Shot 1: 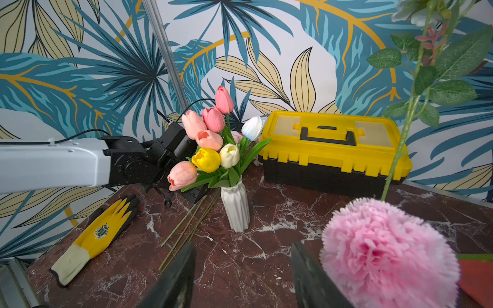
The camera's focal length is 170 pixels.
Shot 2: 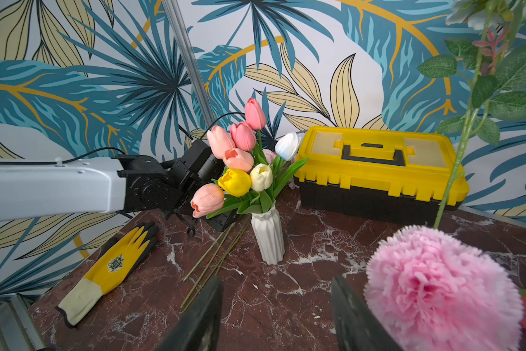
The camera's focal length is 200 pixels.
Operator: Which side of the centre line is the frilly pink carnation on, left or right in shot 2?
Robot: right
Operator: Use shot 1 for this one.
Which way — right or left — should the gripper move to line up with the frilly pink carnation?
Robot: right
